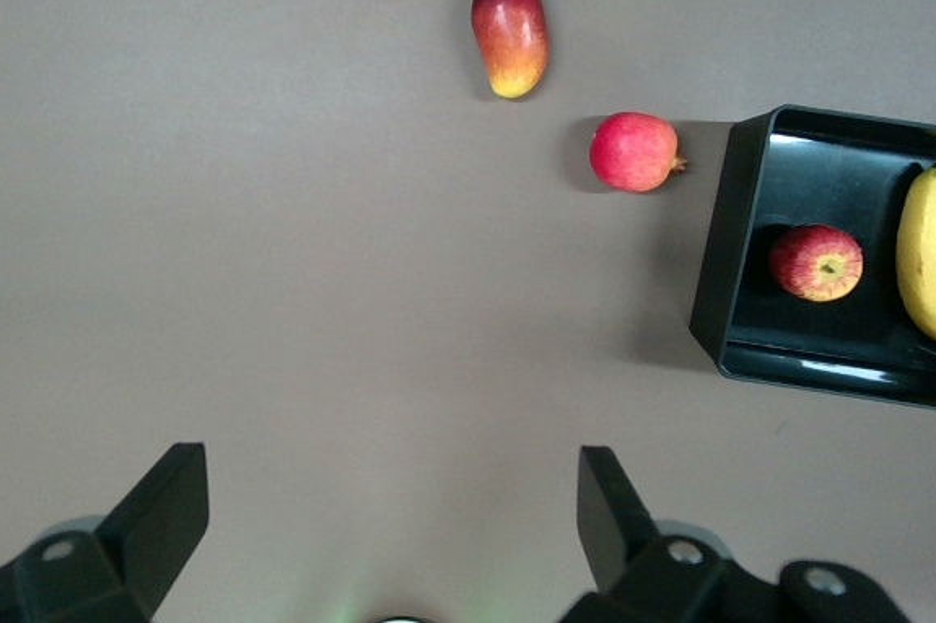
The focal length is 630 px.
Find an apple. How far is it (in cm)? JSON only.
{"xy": [817, 262], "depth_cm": 57.2}
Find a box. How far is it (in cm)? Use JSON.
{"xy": [734, 249], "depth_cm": 56.2}
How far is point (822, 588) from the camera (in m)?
0.09
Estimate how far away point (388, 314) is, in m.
0.67
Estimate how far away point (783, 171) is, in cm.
62.8
